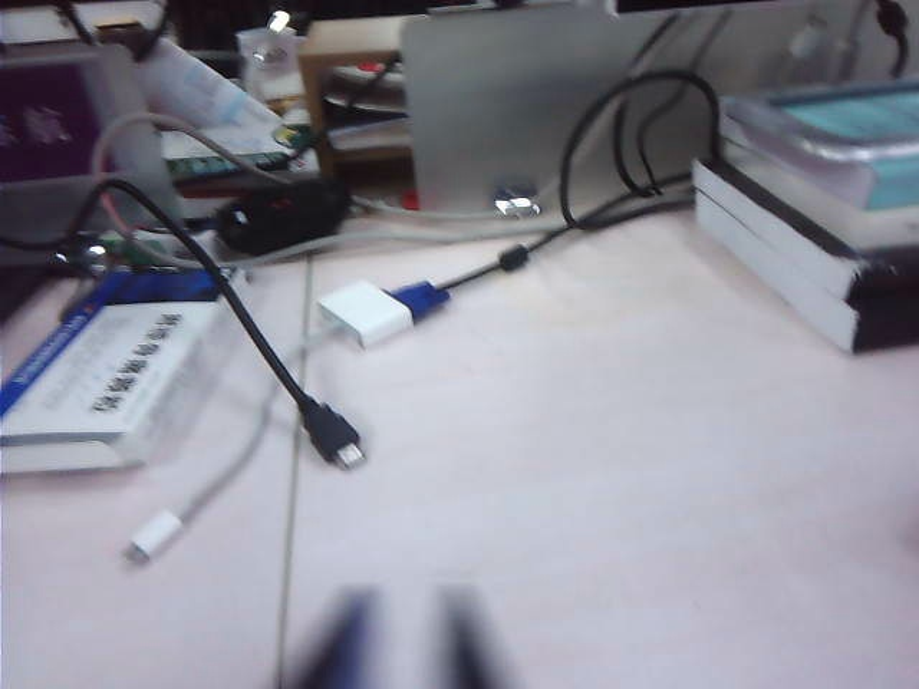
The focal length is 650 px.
Looking down the gripper's axis, how far ahead of the tips is the boxed book @ (108,379) in m?
0.247

tcp to the white adapter @ (366,310) along the approach axis, how far
Answer in m.
0.324

The white adapter @ (366,310) right of the gripper?
No

